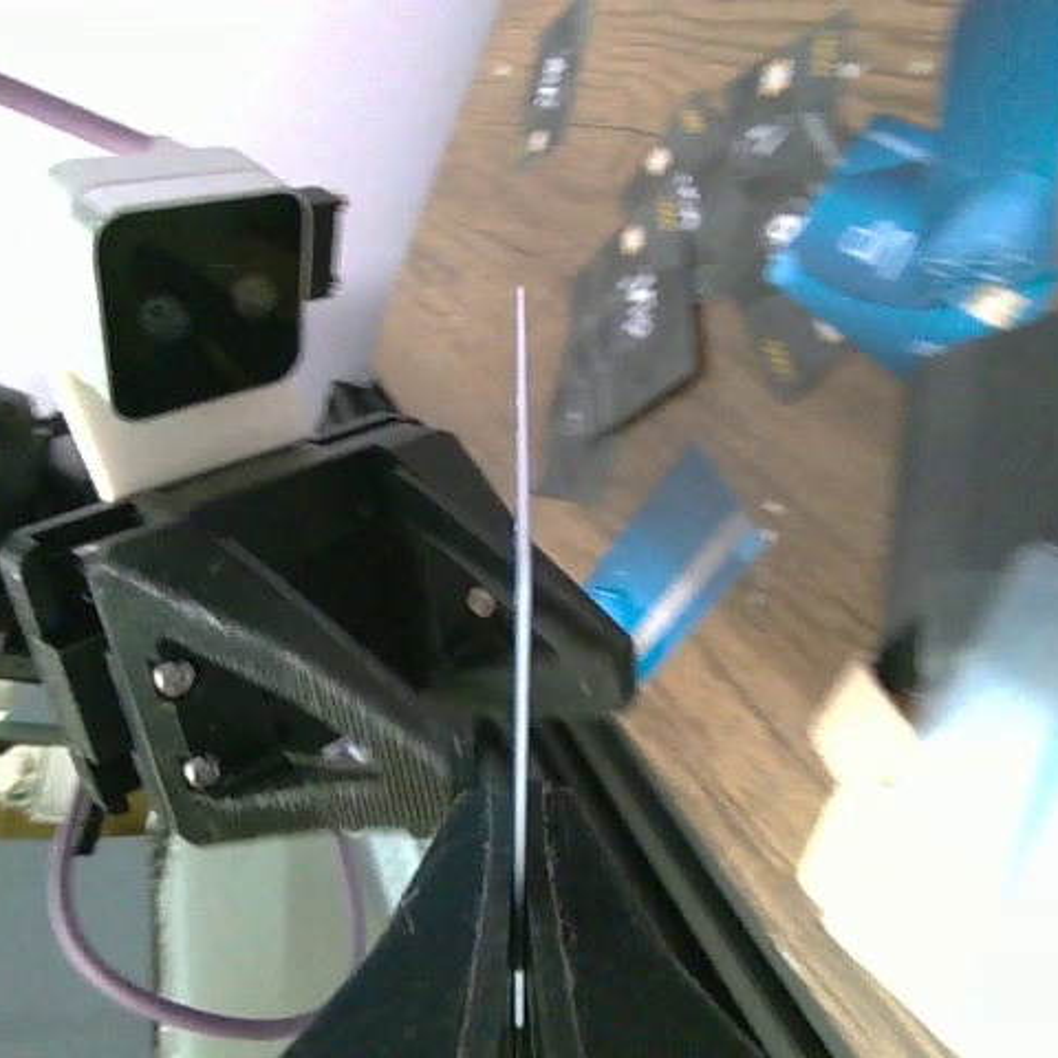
Is a small leftward camera yaw a good way to centre the blue credit card at pixel (691, 541)?
[A] yes [B] no
=> B
Cutting away the image from the top down, is the black card at pixel (799, 347) gone before the blue credit card at pixel (691, 541)?
[A] yes [B] no
=> A
If the robot grabbed at the view's centre and missed the blue credit card at pixel (691, 541), which way should the next attempt move, right or left?
[A] left [B] right
=> B
